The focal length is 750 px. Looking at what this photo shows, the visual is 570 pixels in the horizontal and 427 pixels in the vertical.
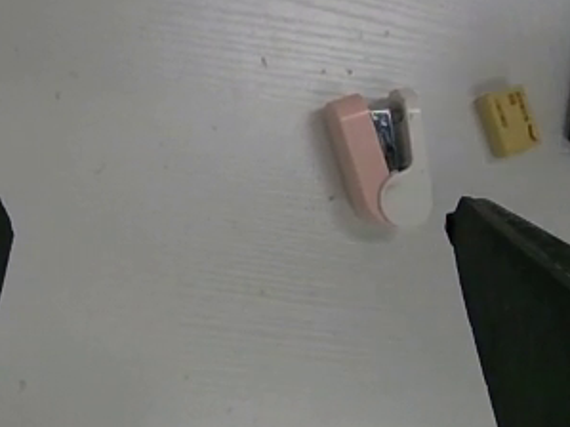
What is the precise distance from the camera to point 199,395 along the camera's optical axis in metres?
0.347

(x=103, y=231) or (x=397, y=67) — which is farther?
(x=397, y=67)

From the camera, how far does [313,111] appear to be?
1.178 feet

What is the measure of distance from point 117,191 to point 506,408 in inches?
9.49

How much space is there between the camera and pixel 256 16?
351mm

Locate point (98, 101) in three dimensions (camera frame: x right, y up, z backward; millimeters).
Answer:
(-85, 51, -333)

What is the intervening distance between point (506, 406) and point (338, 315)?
9.33 inches

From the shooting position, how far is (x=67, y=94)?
33.0 cm

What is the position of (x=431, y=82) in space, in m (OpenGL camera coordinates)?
(0.074, 0.066, -0.375)

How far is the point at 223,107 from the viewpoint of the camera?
1.142ft

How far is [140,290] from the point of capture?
1.113 feet

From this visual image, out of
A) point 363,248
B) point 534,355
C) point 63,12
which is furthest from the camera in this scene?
point 363,248

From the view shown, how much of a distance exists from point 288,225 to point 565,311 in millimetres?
258

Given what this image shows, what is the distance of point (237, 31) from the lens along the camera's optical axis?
34.9 cm

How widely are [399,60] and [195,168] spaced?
0.116 meters

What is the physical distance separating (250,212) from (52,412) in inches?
4.86

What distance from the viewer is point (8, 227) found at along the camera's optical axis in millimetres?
151

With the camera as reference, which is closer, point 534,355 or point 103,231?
point 534,355

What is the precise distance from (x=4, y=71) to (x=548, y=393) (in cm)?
28.3

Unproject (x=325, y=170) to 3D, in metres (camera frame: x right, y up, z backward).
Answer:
(0.019, 0.021, -0.361)

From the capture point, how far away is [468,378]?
14.98 inches

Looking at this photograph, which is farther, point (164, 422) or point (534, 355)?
point (164, 422)

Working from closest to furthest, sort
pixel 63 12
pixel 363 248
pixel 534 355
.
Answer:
pixel 534 355
pixel 63 12
pixel 363 248
